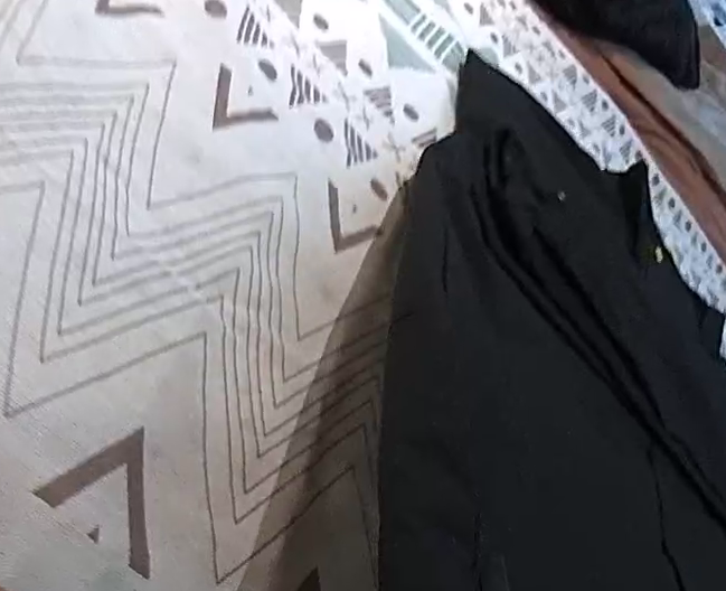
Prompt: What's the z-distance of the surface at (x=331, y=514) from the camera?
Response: 25.9 cm from the camera.

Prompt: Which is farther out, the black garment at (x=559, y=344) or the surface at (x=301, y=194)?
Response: It would be the black garment at (x=559, y=344).

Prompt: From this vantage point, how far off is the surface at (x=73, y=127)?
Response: It's roughly 25.3 cm from the lens.

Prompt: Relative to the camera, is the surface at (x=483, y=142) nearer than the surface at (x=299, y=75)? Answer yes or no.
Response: no

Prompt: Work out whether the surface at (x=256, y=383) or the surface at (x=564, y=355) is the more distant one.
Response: The surface at (x=564, y=355) is deeper.

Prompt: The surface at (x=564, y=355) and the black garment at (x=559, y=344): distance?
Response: roughly 0.9 cm

